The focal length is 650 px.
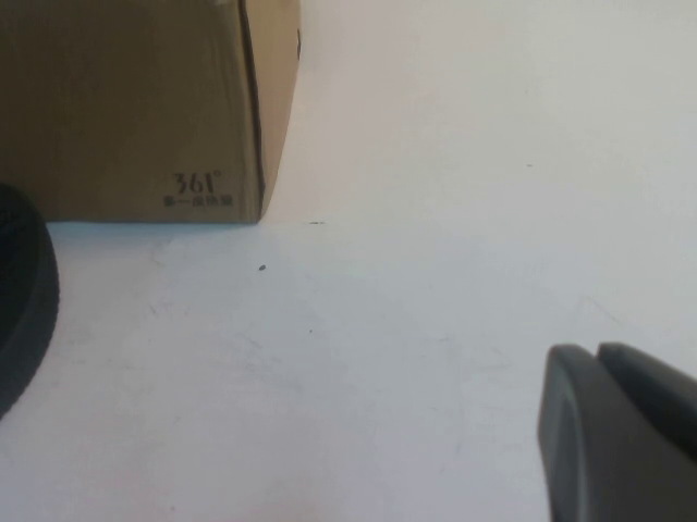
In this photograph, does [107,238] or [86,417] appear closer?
[86,417]

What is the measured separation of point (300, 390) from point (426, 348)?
0.184ft

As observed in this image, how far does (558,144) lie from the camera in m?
0.384

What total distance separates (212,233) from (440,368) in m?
0.150

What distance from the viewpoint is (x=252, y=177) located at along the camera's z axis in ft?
1.087

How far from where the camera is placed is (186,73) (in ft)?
0.953

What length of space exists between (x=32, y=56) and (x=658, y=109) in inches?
13.64

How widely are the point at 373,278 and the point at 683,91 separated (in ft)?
0.825

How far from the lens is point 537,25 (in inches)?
20.21

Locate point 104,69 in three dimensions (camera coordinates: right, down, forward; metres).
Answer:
(-0.103, -0.087, 0.288)

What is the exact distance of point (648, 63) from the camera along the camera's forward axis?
17.61 inches

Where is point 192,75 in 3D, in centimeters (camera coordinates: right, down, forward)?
(-6.5, -8.5, 29.1)

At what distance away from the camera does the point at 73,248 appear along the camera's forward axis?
352 mm

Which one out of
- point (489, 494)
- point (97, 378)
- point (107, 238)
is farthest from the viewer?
point (107, 238)

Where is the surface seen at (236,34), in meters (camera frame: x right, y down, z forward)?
(-0.044, -0.100, 0.282)

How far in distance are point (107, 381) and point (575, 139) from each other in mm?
287

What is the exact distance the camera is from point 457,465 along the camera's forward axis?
23.4cm

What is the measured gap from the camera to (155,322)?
30.5 cm

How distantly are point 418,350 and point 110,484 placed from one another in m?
0.130

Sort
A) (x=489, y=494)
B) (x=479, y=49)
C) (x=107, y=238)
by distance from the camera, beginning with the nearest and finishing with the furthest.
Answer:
1. (x=489, y=494)
2. (x=107, y=238)
3. (x=479, y=49)

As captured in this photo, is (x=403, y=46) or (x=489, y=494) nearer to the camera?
(x=489, y=494)

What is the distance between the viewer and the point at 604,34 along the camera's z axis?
48.9 centimetres

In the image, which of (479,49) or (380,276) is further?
(479,49)
